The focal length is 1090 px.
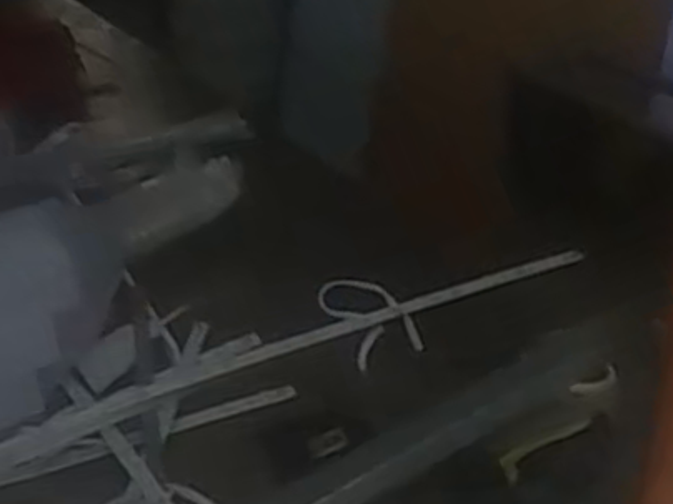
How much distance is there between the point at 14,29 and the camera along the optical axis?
143.7 centimetres

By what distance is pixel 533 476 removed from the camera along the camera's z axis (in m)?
0.803

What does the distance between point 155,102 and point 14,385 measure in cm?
63.1

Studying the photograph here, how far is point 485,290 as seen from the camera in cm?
101.0

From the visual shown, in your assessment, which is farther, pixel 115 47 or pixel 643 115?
pixel 643 115

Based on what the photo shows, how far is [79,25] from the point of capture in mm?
1502

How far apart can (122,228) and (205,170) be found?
101mm

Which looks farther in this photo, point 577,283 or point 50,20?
point 50,20

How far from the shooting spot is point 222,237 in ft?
3.411

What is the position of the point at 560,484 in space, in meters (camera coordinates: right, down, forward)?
(0.160, 0.166, 0.787)

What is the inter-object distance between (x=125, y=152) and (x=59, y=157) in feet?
0.240

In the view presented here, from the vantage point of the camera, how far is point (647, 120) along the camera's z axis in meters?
1.660

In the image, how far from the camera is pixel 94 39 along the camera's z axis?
1467 mm

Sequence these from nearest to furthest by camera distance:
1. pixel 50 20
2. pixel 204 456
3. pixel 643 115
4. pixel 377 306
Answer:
pixel 204 456 → pixel 377 306 → pixel 50 20 → pixel 643 115

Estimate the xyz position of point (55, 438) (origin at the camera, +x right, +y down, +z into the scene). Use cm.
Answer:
(-21.5, 14.3, 84.1)

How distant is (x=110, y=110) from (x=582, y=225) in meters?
0.639

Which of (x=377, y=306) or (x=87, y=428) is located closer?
(x=87, y=428)

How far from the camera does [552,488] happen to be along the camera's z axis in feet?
2.573

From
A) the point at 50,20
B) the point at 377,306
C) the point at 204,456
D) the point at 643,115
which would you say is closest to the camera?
the point at 204,456

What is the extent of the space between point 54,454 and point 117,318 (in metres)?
0.142

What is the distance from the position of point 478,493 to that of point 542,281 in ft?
0.911

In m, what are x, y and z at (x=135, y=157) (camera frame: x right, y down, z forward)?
(-0.204, -0.097, 1.107)

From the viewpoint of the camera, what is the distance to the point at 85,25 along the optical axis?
1.506 m
